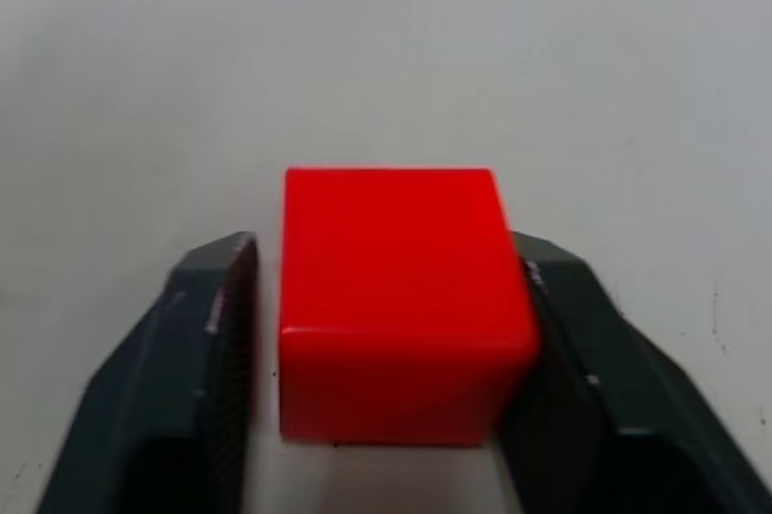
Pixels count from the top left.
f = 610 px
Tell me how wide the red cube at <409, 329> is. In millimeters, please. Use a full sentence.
The red cube at <409, 329> is approximately 29mm in width.
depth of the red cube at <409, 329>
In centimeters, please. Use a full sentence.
The camera sees the red cube at <409, 329> at a depth of 6.8cm.
